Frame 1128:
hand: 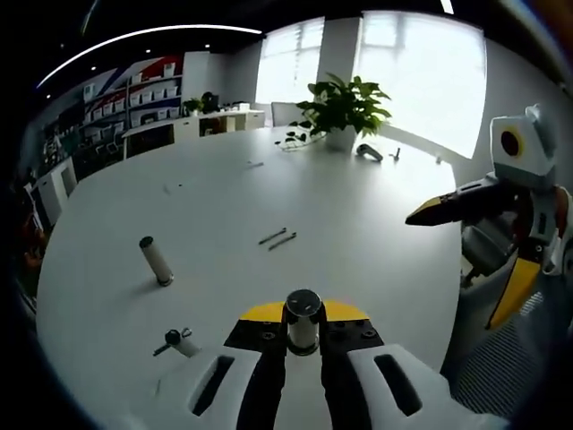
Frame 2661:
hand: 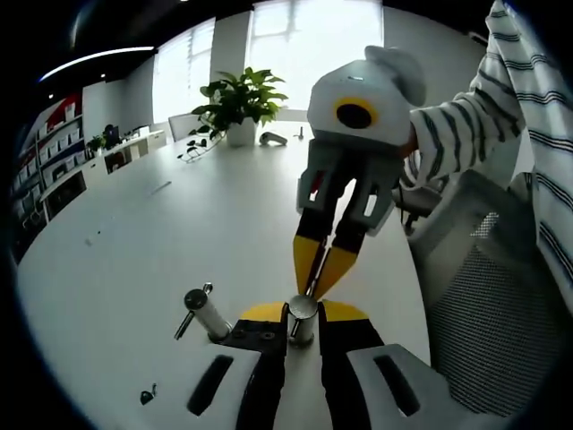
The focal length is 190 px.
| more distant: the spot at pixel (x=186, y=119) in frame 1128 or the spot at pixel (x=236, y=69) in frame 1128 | The spot at pixel (x=236, y=69) in frame 1128 |
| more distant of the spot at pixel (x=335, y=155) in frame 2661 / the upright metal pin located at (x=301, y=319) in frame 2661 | The spot at pixel (x=335, y=155) in frame 2661 |
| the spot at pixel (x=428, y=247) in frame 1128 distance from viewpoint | 0.30 metres |
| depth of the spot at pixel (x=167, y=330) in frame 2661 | 0.13 metres |
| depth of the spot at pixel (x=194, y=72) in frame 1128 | 3.21 metres |
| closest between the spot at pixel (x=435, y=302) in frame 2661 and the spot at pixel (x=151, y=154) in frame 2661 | The spot at pixel (x=435, y=302) in frame 2661 |
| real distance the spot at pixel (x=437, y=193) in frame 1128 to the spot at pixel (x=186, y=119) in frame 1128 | 2.89 metres |
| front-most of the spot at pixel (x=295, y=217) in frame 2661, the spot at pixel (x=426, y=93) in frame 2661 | The spot at pixel (x=426, y=93) in frame 2661 |
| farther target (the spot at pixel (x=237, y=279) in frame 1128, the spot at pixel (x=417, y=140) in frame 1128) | The spot at pixel (x=417, y=140) in frame 1128 |
